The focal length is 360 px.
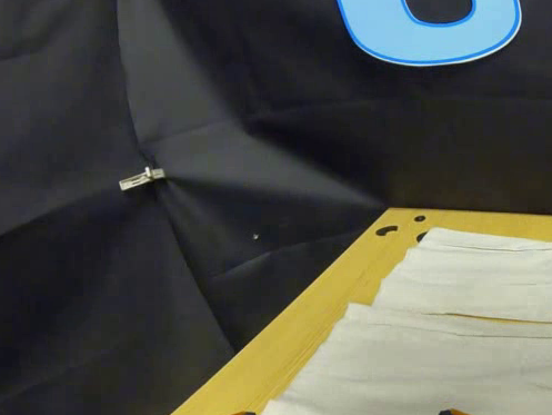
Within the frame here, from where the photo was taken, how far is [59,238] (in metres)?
0.676

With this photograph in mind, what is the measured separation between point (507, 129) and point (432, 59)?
18.7 centimetres

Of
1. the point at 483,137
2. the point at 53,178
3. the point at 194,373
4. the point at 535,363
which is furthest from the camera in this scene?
the point at 194,373

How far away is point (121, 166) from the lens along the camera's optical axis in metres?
0.760

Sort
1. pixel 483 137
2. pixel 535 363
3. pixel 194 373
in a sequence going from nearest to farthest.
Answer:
pixel 535 363 → pixel 483 137 → pixel 194 373

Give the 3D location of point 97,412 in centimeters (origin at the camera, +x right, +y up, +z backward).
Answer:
(-48.2, -53.2, -66.6)

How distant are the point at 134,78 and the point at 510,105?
790mm

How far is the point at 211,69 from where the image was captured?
30.22 inches

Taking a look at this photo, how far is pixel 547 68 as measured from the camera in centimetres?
39.7

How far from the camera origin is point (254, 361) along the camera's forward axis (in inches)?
15.98

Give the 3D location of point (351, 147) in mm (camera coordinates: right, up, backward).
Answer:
(152, 144, -719)

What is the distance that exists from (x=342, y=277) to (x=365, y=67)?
16.73 inches

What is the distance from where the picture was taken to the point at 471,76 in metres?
0.486

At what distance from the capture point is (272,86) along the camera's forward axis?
720mm

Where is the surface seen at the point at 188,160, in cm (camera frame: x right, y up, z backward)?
(-20.5, 12.5, -80.7)

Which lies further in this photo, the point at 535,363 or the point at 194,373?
the point at 194,373

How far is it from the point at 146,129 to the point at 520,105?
76.5 cm

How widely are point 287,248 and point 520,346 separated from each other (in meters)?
0.626

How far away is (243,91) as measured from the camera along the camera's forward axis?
0.767 metres

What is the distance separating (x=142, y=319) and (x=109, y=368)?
16.6 cm

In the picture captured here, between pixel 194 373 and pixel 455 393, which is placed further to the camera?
pixel 194 373

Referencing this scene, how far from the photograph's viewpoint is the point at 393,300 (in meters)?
0.452

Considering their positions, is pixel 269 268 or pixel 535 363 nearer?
pixel 535 363
